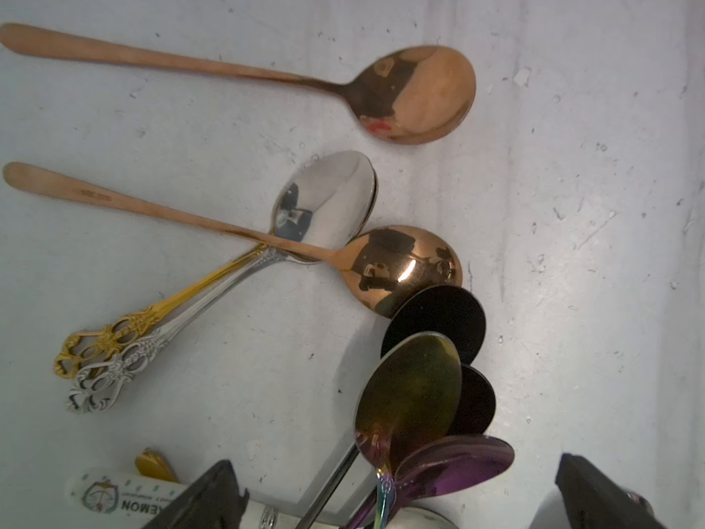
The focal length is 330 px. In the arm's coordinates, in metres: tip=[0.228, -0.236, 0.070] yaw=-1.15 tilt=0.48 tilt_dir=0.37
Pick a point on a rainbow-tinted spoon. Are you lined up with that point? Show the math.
Rainbow-tinted spoon: pixel (409, 392)
Going straight down, the gripper lands at: (388, 426)
Offset right in the picture ≈ 0.008 m
Offset up in the picture ≈ 0.012 m
Picture right, in the arm's axes = (cos(yaw), sin(yaw)) = (cos(-1.15), sin(-1.15)) = (0.408, -0.913)
Picture up, in the arm's axes = (-sin(yaw), cos(yaw)) = (0.913, 0.408)
Move = offset right * picture right + offset up * picture up = 0.008 * (0.408, -0.913) + 0.012 * (0.913, 0.408) = (0.014, -0.002) m
New position = tip + move = (0.228, -0.236) + (0.014, -0.002) = (0.242, -0.238) m
Distance to move = sqrt(0.014^2 + (-0.002)^2) = 0.014 m
Lined up (within 0.02 m)? 0.014 < 0.02, so yes
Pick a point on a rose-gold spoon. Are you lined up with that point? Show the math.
Rose-gold spoon: pixel (236, 69)
Going straight down, the gripper lands at: (388, 426)
Offset right in the picture ≈ -0.065 m
Offset up in the picture ≈ 0.139 m
Picture right, in the arm's axes = (cos(yaw), sin(yaw)) = (cos(-1.15), sin(-1.15)) = (0.408, -0.913)
Picture up, in the arm's axes = (-sin(yaw), cos(yaw)) = (0.913, 0.408)
Move = offset right * picture right + offset up * picture up = -0.065 * (0.408, -0.913) + 0.139 * (0.913, 0.408) = (0.100, 0.116) m
New position = tip + move = (0.228, -0.236) + (0.100, 0.116) = (0.328, -0.120) m
Distance to move = sqrt(0.100^2 + 0.116^2) = 0.153 m
Lined up (within 0.02 m)? 0.153 >= 0.02, so no
